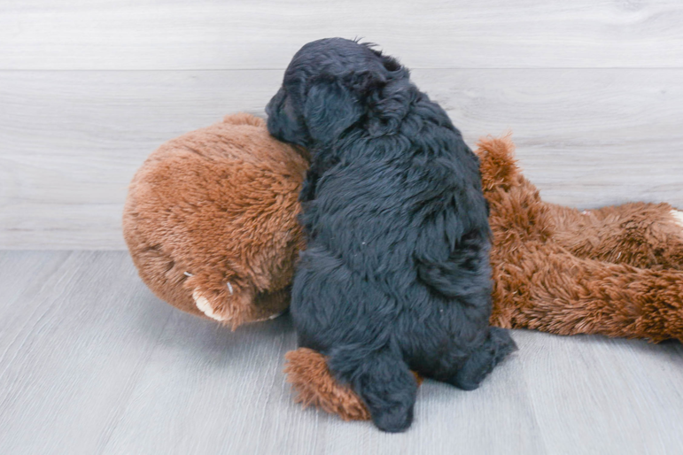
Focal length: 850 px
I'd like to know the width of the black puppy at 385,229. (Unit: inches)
5.5 inches
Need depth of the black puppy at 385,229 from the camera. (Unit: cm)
61.8 centimeters
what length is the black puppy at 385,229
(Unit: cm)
28.9 centimeters
